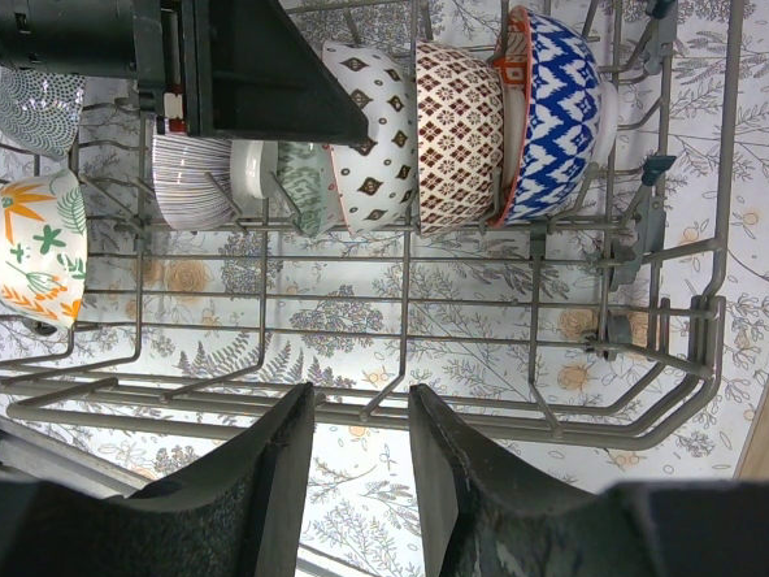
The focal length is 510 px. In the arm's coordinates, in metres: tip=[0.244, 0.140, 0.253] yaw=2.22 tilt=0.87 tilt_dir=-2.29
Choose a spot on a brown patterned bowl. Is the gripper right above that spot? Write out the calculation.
Brown patterned bowl: at (457, 87)
Spot straight below the gripper: (439, 334)
Gap right in the picture: about 0.021 m
Gap up in the picture: about 0.133 m
Picture right, in the arm's axes = (cos(yaw), sin(yaw)) = (cos(2.22), sin(2.22)) = (-0.605, 0.797)
Picture up, in the arm's axes = (-sin(yaw), cos(yaw)) = (-0.797, -0.605)
Move = gap right * picture right + gap up * picture up = 0.021 * (-0.605, 0.797) + 0.133 * (-0.797, -0.605) = (-0.119, -0.064) m
Goal = tip + move = (0.244, 0.140) + (-0.119, -0.064) = (0.125, 0.076) m
Distance to move = sqrt((-0.119)^2 + (-0.064)^2) = 0.135 m
Lined up (within 0.02 m)? 0.135 >= 0.02, so no
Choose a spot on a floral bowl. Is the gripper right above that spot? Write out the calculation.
Floral bowl: at (27, 234)
Spot straight below the gripper: (439, 334)
Gap right in the picture: about -0.258 m
Gap up in the picture: about 0.070 m
Picture right, in the arm's axes = (cos(yaw), sin(yaw)) = (cos(2.22), sin(2.22)) = (-0.605, 0.797)
Picture up, in the arm's axes = (-sin(yaw), cos(yaw)) = (-0.797, -0.605)
Move = gap right * picture right + gap up * picture up = -0.258 * (-0.605, 0.797) + 0.070 * (-0.797, -0.605) = (0.100, -0.248) m
Goal = tip + move = (0.244, 0.140) + (0.100, -0.248) = (0.344, -0.108) m
Distance to move = sqrt(0.100^2 + (-0.248)^2) = 0.267 m
Lined up (within 0.02 m)? 0.267 >= 0.02, so no
